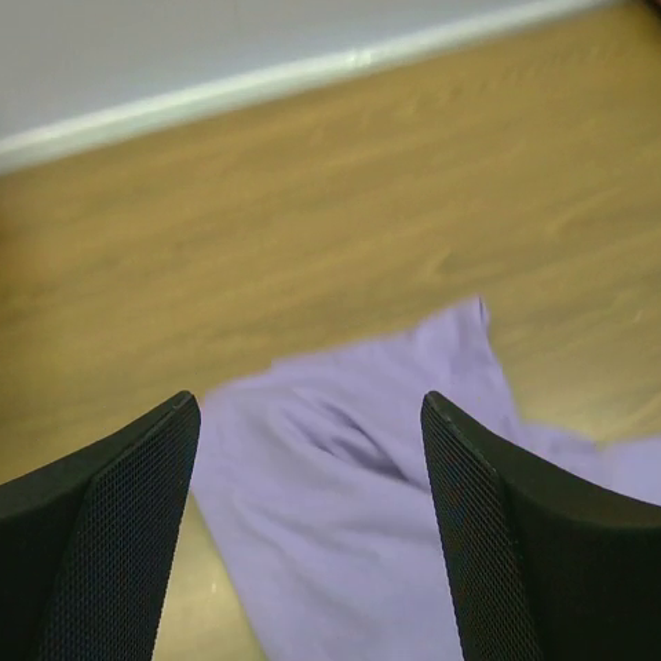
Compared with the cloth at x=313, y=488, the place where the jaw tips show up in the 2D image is higher.
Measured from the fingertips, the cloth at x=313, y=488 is 0.227 m away.
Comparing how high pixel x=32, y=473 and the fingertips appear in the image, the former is lower.
